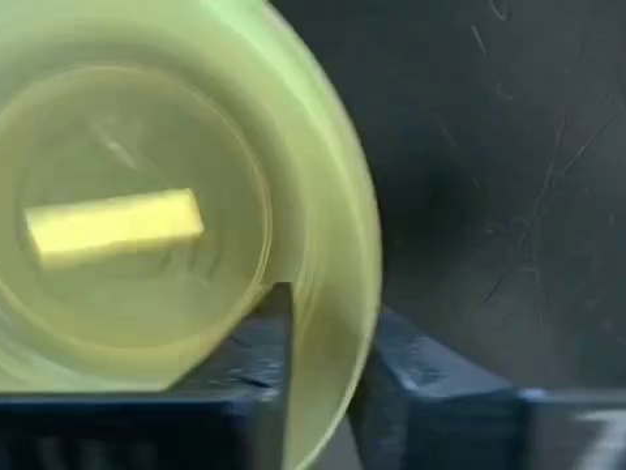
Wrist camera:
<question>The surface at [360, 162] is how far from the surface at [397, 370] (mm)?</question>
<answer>Roughly 66mm.</answer>
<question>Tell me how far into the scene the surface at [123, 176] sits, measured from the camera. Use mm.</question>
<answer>Roughly 106mm.</answer>
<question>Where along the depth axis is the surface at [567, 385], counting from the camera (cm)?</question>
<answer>14.5cm, roughly.</answer>
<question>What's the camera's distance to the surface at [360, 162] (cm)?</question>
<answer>Roughly 11.8cm.</answer>
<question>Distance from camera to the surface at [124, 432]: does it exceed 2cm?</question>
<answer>yes</answer>
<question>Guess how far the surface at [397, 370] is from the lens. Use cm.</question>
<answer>About 6.5cm from the camera.</answer>
